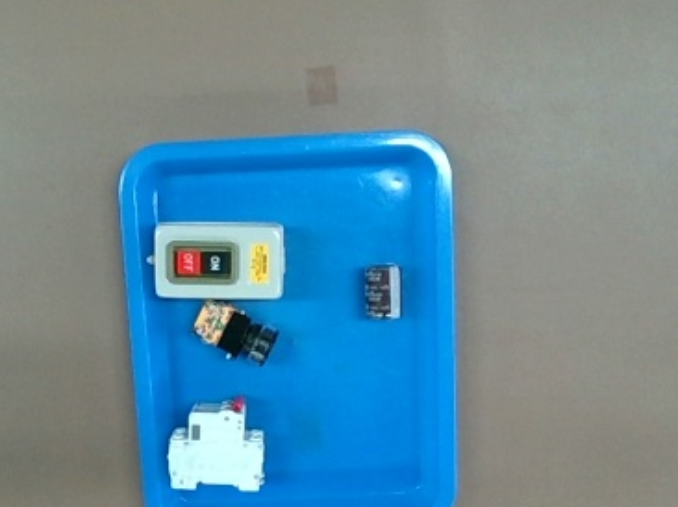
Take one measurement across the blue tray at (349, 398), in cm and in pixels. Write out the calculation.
Physical span ≈ 26.2 cm
Opposite edges: (133, 345), (453, 327)
Span in pixels = √((453 − 133)² + (345 − 327)²) = 321 px
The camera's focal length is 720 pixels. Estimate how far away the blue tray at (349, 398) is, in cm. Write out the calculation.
Depth = focal length × physical span ÷ span in pixels = 720 × 26.2 ÷ 321 = 58.8 cm
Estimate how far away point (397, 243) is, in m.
0.604
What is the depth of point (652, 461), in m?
0.636
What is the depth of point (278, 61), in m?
0.580
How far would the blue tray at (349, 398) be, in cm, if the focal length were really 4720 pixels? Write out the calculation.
Depth = focal length × physical span ÷ span in pixels = 4720 × 26.2 ÷ 321 = 385.2 cm
